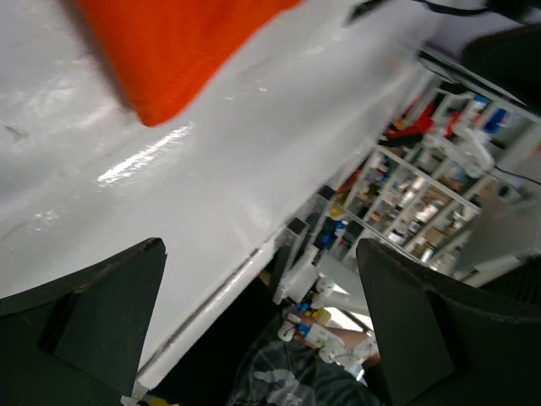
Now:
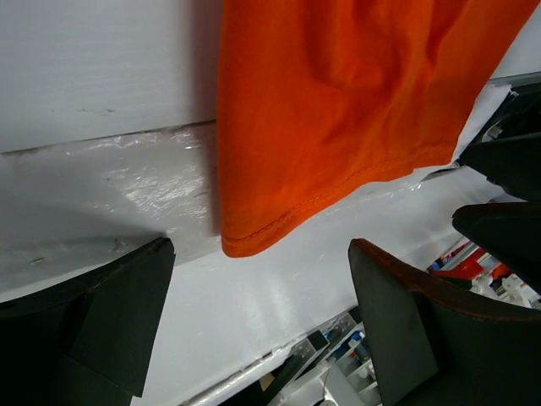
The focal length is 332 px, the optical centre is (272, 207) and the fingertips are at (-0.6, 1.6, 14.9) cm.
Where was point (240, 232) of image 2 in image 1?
[147, 90]
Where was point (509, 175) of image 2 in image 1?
out of view
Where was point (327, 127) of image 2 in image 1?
out of view
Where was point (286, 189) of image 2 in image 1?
[179, 32]
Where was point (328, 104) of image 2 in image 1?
out of view
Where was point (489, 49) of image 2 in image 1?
out of view
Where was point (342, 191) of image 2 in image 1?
[248, 26]
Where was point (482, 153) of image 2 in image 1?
out of view
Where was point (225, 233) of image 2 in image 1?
[135, 100]
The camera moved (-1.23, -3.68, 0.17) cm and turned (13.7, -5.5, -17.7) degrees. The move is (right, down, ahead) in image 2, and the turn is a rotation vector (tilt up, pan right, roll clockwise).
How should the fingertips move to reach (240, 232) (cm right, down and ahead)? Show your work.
In image 1: (147, 90)
Lens distortion: small
Corrected for the turn = (147, 90) rotated by (-13.7, 5.5, 17.7) degrees = (214, 150)
Parallax in y = 150 - 232 = -82 px
Pixels from centre = 150 - 207 = -57 px
Depth = (focal length × move down - pixels from centre × move ahead) / parallax = (332 × (-3.68) - (-57) × 0.17) / (-82) = (-1221.76 - (-9.69)) / (-82) = -1212.07 / (-82) = 14.8 cm
Right of the camera = (x - centre x) × depth / focal length = (240 - 272) × 14.8 / 332 = -1.4 cm
Down from the camera = (y - centre y) × depth / focal length = (232 - 207) × 14.8 / 332 = 1.1 cm
Offset = (right, down, depth) - fingertips = (-1.4, 1.1, 14.8) - (-0.6, 1.6, 14.9) = (-0.8, -0.5, -0.1) cm
Between the fingers? yes
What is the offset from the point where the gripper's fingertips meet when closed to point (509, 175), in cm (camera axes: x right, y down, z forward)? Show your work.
In image 1: out of view, so can't triangulate
Estimated depth ≈ 21.9 cm
Right of the camera ≈ 15.8 cm
Down from the camera ≈ -2.2 cm
Offset = (right, down, depth) - fingertips = (15.8, -2.2, 21.9) - (-0.6, 1.6, 14.9) = (16.4, -3.8, 7.0) cm
Between the fingers? no
